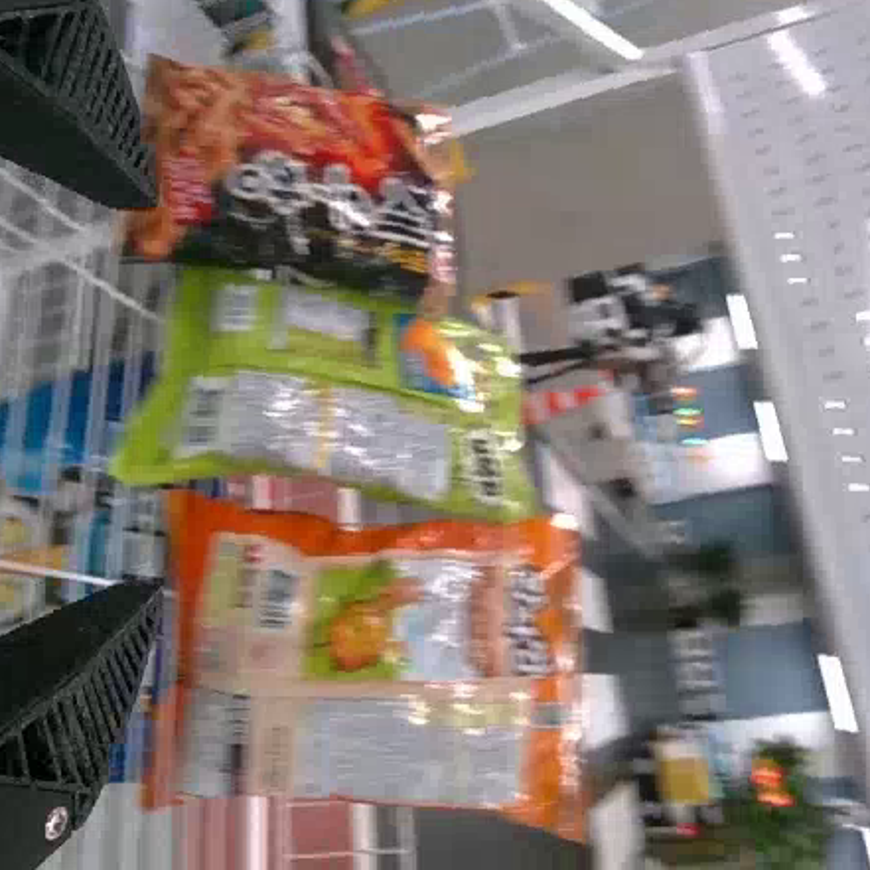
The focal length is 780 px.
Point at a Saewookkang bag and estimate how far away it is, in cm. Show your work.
Location: (369, 663)
Edges: (178, 649), (578, 679)
Span in the image = sqrt((578 - 178)**2 + (679 - 649)**2) = 401 px
Actual span ~ 21.1 cm
Distance = focal length * actual span / span in the image = 780 * 21.1 / 401 = 41.0 cm
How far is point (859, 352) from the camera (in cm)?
43.6
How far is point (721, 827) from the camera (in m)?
5.949
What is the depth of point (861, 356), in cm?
43.5
